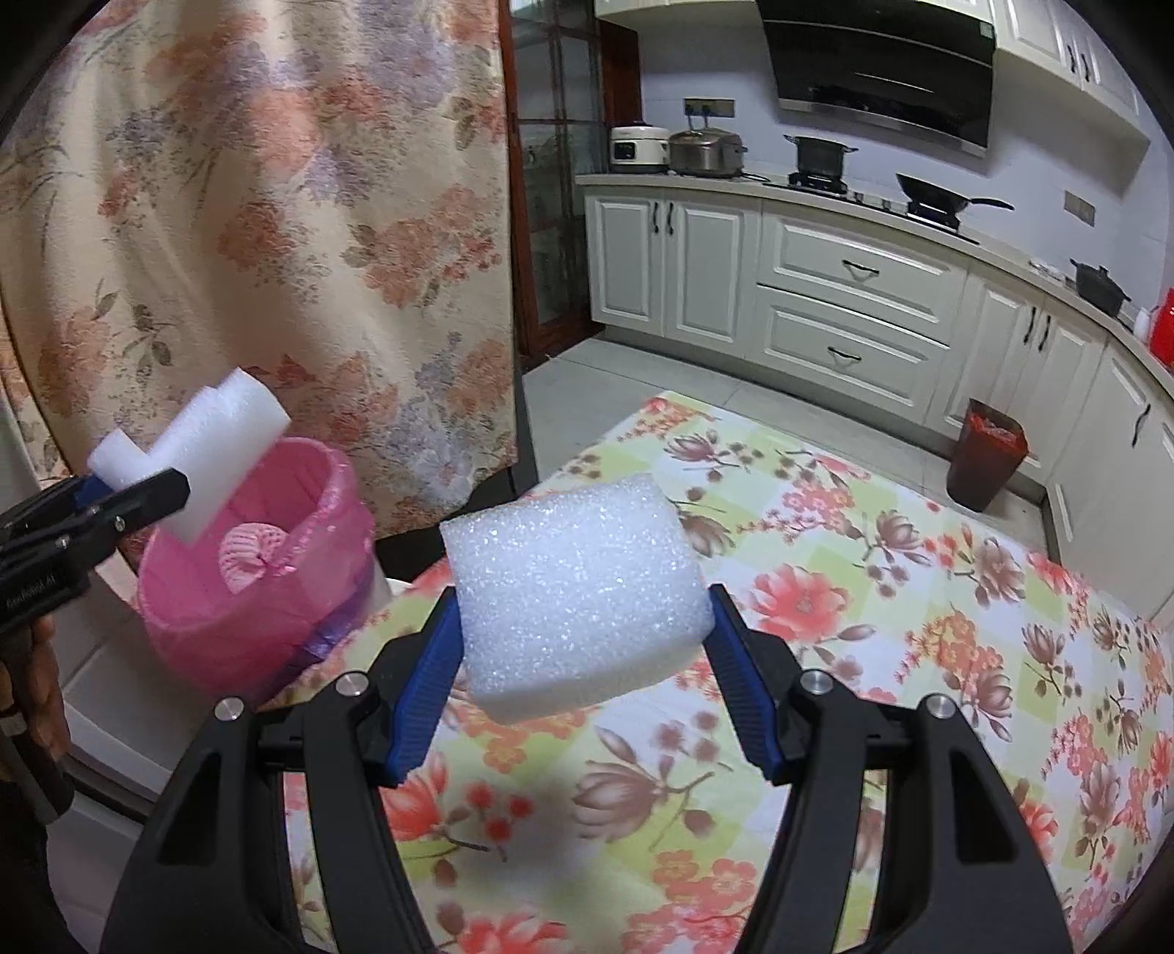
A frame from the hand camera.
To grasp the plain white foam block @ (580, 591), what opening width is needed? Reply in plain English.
Width-wise, the plain white foam block @ (580, 591) comes in at 6.2 centimeters.
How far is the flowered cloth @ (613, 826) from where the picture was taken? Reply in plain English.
From the viewpoint of this photo, the flowered cloth @ (613, 826) is 19.7 centimeters away.
